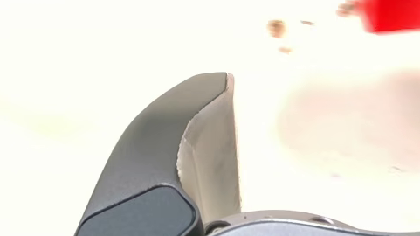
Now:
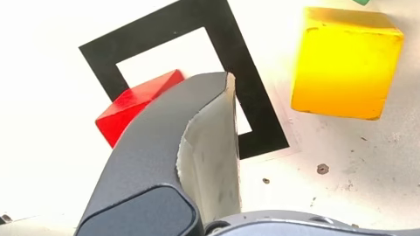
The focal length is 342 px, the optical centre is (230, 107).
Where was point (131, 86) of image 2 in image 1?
out of view
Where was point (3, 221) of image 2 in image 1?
out of view
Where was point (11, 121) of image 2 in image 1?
out of view
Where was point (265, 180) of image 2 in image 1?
out of view
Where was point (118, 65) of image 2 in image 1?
out of view
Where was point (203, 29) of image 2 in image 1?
out of view
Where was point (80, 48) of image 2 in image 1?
out of view
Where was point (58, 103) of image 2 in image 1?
out of view
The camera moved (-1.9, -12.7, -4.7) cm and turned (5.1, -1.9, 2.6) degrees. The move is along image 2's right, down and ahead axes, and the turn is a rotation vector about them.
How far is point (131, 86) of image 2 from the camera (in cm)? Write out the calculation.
Match in image 1: out of view, so can't triangulate
Depth ≈ 21.4 cm
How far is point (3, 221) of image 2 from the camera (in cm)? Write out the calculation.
Match in image 1: out of view, so can't triangulate
Depth ≈ 30.3 cm
